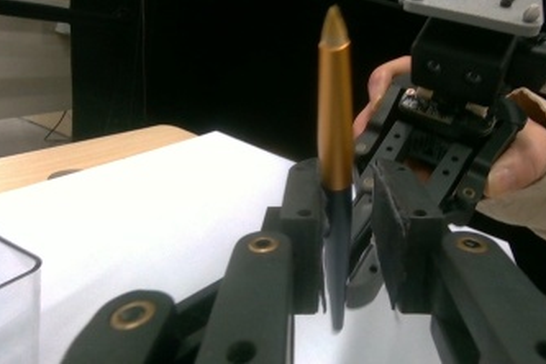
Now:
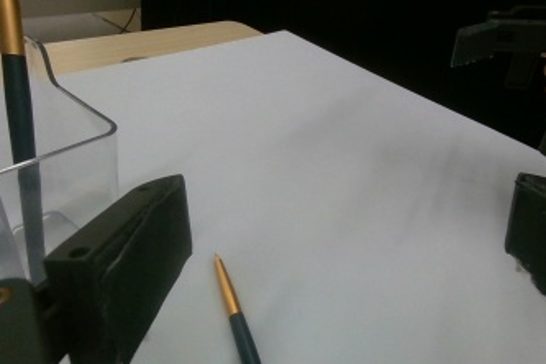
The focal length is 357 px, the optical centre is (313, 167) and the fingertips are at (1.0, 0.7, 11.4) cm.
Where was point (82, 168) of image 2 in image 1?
[2, 307]
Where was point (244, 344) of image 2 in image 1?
out of view
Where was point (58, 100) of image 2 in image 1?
out of view
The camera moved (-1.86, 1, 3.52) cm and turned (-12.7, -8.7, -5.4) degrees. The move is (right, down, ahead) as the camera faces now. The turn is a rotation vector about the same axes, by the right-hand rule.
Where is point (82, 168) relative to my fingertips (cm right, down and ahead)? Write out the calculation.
Match in image 1: (2, 307)
Lens distortion: small
With the camera's turn undone = (2, 307) rotated by (12.7, 8.7, 5.4) degrees = (92, 189)
Parallax in y = 189 - 168 = 21 px
Pixels from centre = 189 - 167 = 22 px
Depth = (focal length * move down - pixels from centre * move ahead) / parallax = (357 * 1 - 22 * 3.52) / 21 = (357 - 77.44) / 21 = 279.56 / 21 = 13.3 cm
Right of the camera = (x - centre x) * depth / focal length = (82 - 313) * 13.3 / 357 = -8.6 cm
Down from the camera = (y - centre y) * depth / focal length = (168 - 167) * 13.3 / 357 = 0.0 cm
From the fingertips = (right, down, depth) - fingertips = (-8.6, 0.0, 13.3) - (1.0, 0.7, 11.4) = (-9.6, -0.7, 1.9) cm
Would closing now pinch that exact spot? no
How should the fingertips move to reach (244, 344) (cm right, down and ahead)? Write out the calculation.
Match in image 1: out of view, so can't triangulate
Depth ~ 16.7 cm
Right of the camera = (x - centre x) * depth / focal length = (244 - 313) * 16.7 / 357 = -3.2 cm
Down from the camera = (y - centre y) * depth / focal length = (344 - 167) * 16.7 / 357 = 8.3 cm
From the fingertips = (right, down, depth) - fingertips = (-3.2, 8.3, 16.7) - (1.0, 0.7, 11.4) = (-4.2, 7.6, 5.3) cm
Would closing now pinch that exact spot? no
